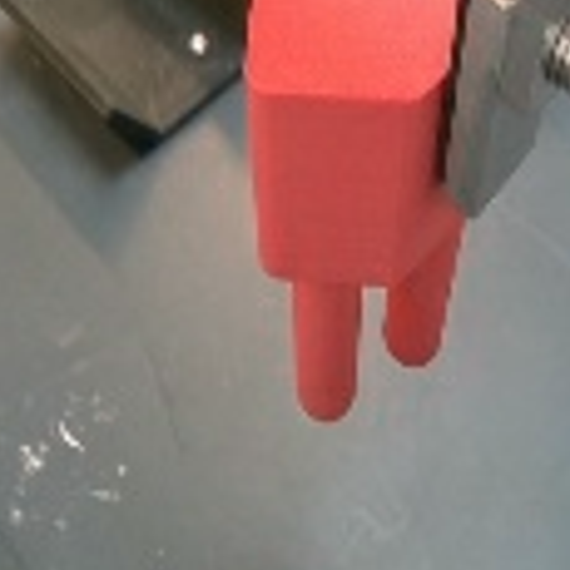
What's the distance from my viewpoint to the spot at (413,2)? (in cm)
approx. 12.5 cm
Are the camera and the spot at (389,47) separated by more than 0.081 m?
yep
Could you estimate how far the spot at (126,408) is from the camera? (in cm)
approx. 33.1 cm
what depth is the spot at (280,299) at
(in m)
approx. 0.358 m
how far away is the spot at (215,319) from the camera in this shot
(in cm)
approx. 35.2 cm
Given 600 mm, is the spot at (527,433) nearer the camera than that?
yep
